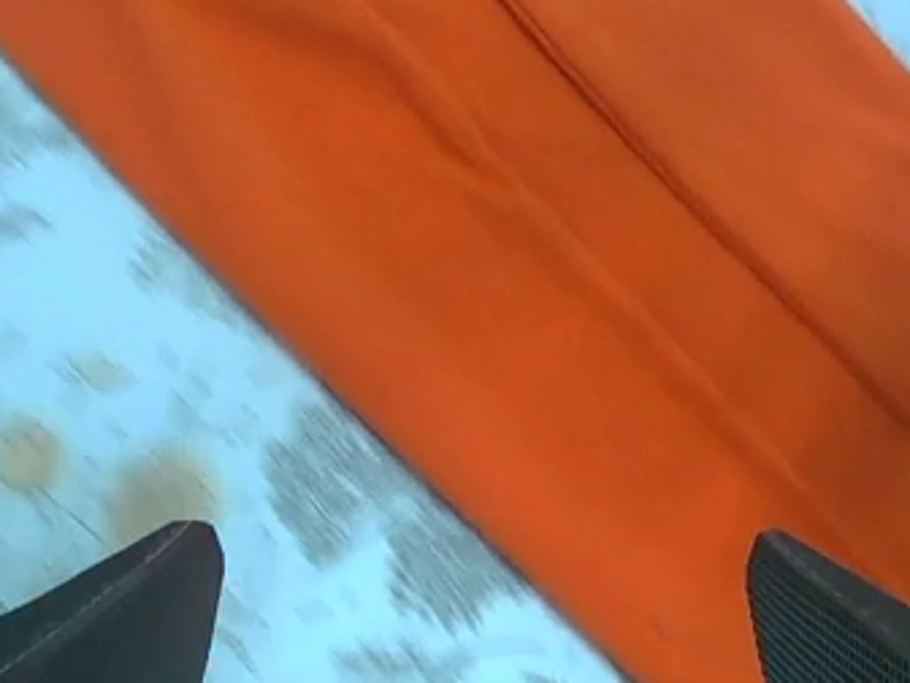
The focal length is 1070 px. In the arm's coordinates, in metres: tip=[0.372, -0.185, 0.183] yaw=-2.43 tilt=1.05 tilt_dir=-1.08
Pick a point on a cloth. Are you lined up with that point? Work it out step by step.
Cloth: pixel (456, 58)
Where the gripper would land if lowered vertically: (277, 555)
Offset right in the image ≈ 0.049 m
Offset up in the image ≈ 0.152 m
Image right, in the arm's axes = (cos(yaw), sin(yaw)) = (cos(-2.43), sin(-2.43)) = (-0.757, -0.653)
Image up, in the arm's axes = (-sin(yaw), cos(yaw)) = (0.653, -0.757)
Move = offset right · image right + offset up · image up = 0.049 · (-0.757, -0.653) + 0.152 · (0.653, -0.757) = (0.062, -0.147) m
Goal = tip + move = (0.372, -0.185) + (0.062, -0.147) = (0.434, -0.332) m
Distance to move = √(0.062² + (-0.147)²) = 0.160 m
Lined up (within 0.02 m)? 0.160 ≥ 0.02, so no
